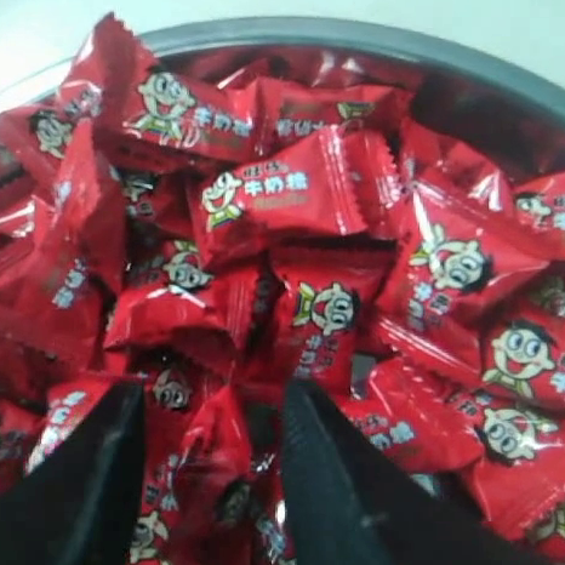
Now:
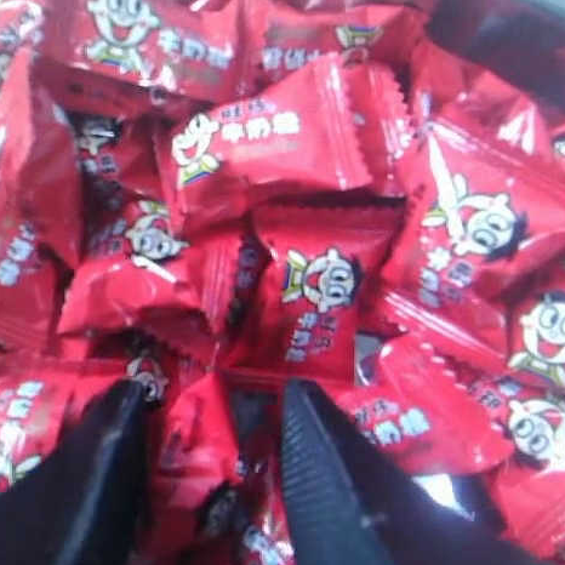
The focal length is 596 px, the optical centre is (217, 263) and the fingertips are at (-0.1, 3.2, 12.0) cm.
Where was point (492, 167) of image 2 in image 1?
[465, 219]
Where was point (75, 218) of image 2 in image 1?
[121, 254]
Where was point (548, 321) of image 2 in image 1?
[514, 344]
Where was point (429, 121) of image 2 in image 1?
[414, 181]
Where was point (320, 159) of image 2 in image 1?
[324, 210]
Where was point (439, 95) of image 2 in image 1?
[421, 160]
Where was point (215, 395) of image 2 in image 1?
[232, 404]
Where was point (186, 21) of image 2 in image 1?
[215, 99]
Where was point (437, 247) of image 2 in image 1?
[421, 282]
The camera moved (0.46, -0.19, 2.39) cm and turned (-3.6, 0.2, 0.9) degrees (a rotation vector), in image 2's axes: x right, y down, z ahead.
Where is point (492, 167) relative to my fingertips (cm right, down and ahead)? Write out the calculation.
Match in image 1: (465, 219)
Lens distortion: small
Corrected for the turn = (465, 219) rotated by (3.6, -0.2, -0.9) degrees = (463, 177)
Shift in x = 463 − 492 = -29 px
Pixels from centre = 463 − 217 = 246 px
Depth = (focal length × move right − pixels from centre × move ahead) ÷ shift = (596 × 0.46 − 246 × 2.39) ÷ (-29) = (274.16 − 587.94) ÷ (-29) = -313.78 ÷ (-29) = 10.8 cm
Right of the camera = (x − centre x) × depth ÷ focal length = (492 − 217) × 10.8 ÷ 596 = 5.0 cm
Down from the camera = (y − centre y) × depth ÷ focal length = (167 − 263) × 10.8 ÷ 596 = -1.7 cm
Offset = (right, down, depth) − fingertips = (5.0, -1.7, 10.8) − (-0.1, 3.2, 12.0) = (5.1, -4.9, -1.2) cm
Would the fingertips close on that exact spot? no
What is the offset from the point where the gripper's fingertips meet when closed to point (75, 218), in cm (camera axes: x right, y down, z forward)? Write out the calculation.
Match in image 1: (121, 254)
Lens distortion: small
Corrected for the turn = (121, 254) rotated by (3.6, -0.2, -0.9) degrees = (118, 218)
Shift in x = 118 − 75 = 43 px
Pixels from centre = 118 − 217 = -99 px
Depth = (focal length × move right − pixels from centre × move ahead) ÷ shift = (596 × 0.46 − (-99) × 2.39) ÷ 43 = (274.16 − (-236.61)) ÷ 43 = 510.77 ÷ 43 = 11.9 cm
Right of the camera = (x − centre x) × depth ÷ focal length = (75 − 217) × 11.9 ÷ 596 = -2.8 cm
Down from the camera = (y − centre y) × depth ÷ focal length = (218 − 263) × 11.9 ÷ 596 = -0.9 cm
Offset = (right, down, depth) − fingertips = (-2.8, -0.9, 11.9) − (-0.1, 3.2, 12.0) = (-2.7, -4.1, -0.1) cm
Would the fingertips close on that exact spot? no
